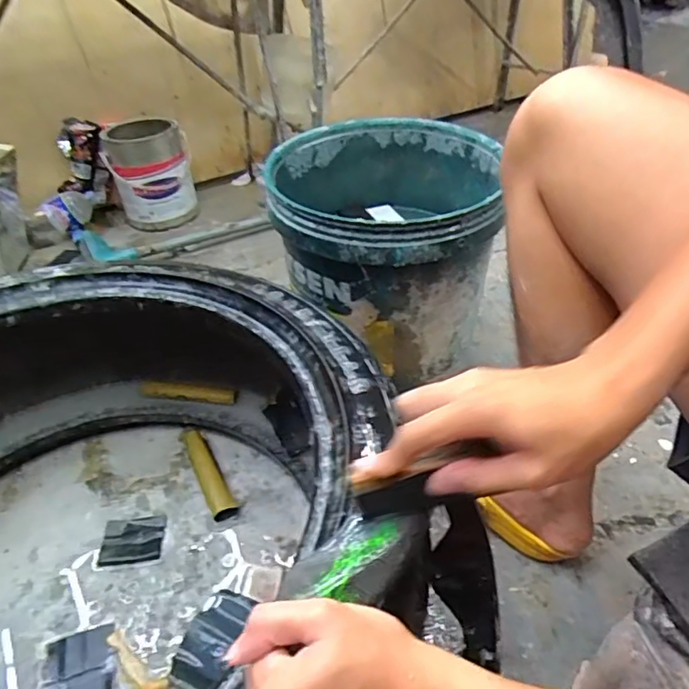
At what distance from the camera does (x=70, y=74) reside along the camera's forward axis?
117.1 centimetres

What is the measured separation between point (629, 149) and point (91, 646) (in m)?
0.68

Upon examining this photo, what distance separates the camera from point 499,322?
0.97m

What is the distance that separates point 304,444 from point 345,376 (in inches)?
9.25

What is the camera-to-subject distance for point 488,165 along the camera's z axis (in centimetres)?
74.4

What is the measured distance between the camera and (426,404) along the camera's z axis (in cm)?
32.4

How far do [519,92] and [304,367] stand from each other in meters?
1.61

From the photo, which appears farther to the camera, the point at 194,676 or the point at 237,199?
the point at 237,199

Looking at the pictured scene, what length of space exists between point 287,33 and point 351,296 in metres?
0.89

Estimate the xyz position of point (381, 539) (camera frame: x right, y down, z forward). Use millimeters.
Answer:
(22, 117, 332)

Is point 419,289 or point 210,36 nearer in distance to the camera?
point 419,289

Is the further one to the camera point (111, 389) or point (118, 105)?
point (118, 105)

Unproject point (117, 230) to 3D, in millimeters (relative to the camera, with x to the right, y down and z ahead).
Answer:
(-507, -254, 1239)

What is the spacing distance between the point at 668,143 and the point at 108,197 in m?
1.21

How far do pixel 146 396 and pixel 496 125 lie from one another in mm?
1490

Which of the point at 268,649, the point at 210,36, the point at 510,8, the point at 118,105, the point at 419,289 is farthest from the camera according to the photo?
the point at 510,8

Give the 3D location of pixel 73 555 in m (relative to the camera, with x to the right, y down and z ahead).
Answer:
(-0.322, 0.251, 0.660)

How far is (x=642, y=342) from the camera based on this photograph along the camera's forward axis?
29.7 cm

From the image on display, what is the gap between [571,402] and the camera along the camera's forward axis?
0.947 feet

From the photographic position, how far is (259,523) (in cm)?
67.9

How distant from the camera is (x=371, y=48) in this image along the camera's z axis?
1351 millimetres

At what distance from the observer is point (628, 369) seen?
29.1 centimetres

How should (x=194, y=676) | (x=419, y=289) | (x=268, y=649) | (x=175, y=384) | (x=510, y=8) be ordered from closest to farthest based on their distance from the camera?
(x=268, y=649), (x=194, y=676), (x=419, y=289), (x=175, y=384), (x=510, y=8)
